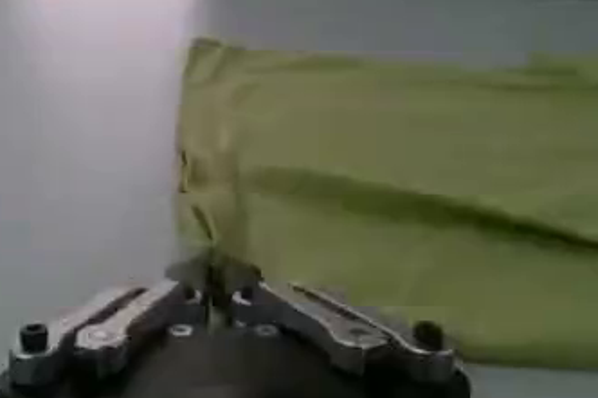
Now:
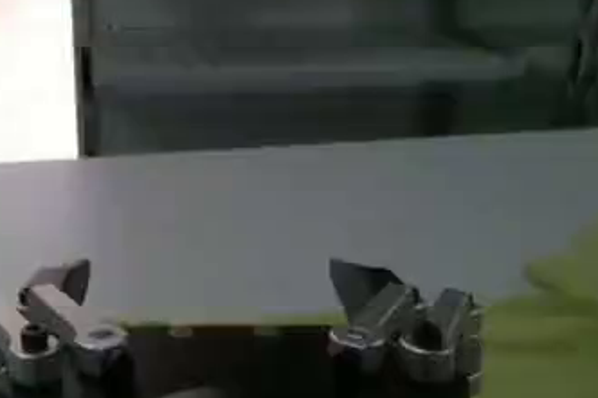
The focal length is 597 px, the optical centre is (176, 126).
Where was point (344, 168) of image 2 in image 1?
[411, 3]
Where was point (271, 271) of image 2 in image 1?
[327, 43]
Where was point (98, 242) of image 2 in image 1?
[204, 18]
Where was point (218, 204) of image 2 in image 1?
[299, 10]
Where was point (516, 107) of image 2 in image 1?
out of view
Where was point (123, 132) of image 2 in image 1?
hidden
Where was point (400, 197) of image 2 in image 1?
[450, 21]
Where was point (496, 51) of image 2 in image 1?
out of view
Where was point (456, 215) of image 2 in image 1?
[491, 35]
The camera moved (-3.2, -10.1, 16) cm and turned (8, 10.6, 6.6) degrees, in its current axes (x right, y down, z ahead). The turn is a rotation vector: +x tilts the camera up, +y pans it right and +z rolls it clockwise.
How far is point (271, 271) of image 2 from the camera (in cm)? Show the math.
Match in image 1: (327, 43)
Lens distortion: small
With the camera's turn undone = (327, 43) rotated by (-8, -10.6, -6.6) degrees = (207, 118)
Parallax in y = 118 − 271 = -153 px
Pixels from centre = 118 − 126 = -8 px
Depth = (focal length × move down − pixels from centre × move ahead) ÷ parallax = (597 × (-10.1) − (-8) × 16) ÷ (-153) = (-6029.7 − (-128)) ÷ (-153) = -5901.7 ÷ (-153) = 38.6 cm
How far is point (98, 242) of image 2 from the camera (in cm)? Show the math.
Match in image 1: (204, 18)
Lens distortion: small
With the camera's turn undone = (204, 18) rotated by (-8, -10.6, -6.6) degrees = (86, 106)
Parallax in y = 106 − 242 = -136 px
Pixels from centre = 106 − 126 = -20 px
Depth = (focal length × move down − pixels from centre × move ahead) ÷ parallax = (597 × (-10.1) − (-20) × 16) ÷ (-136) = (-6029.7 − (-320)) ÷ (-136) = -5709.7 ÷ (-136) = 42.0 cm
